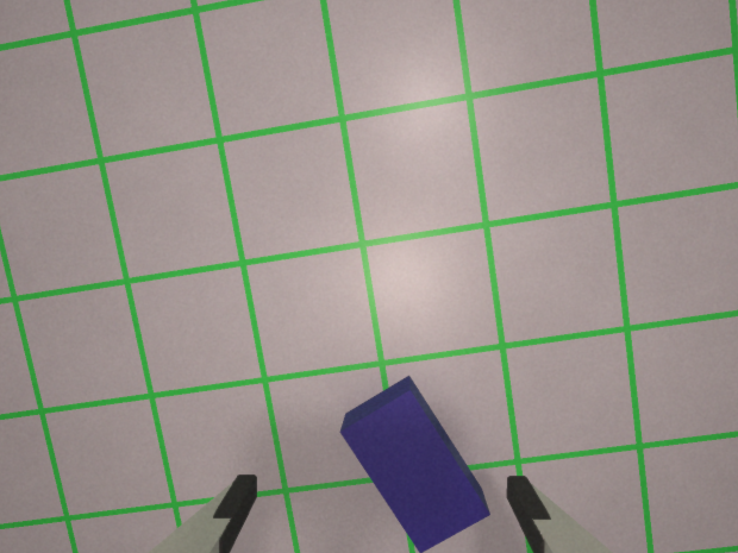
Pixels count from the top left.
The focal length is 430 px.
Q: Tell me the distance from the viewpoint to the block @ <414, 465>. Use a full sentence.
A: From the lens, the block @ <414, 465> is about 18.4cm away.
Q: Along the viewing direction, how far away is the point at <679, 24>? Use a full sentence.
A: Judging by eye, the point at <679, 24> is 17.7cm from the camera.
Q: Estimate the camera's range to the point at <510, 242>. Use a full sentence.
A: From the lens, the point at <510, 242> is about 19.1cm away.
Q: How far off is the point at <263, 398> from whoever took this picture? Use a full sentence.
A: The distance from the camera to the point at <263, 398> is 20.6cm.
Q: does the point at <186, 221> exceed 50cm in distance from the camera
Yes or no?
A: no
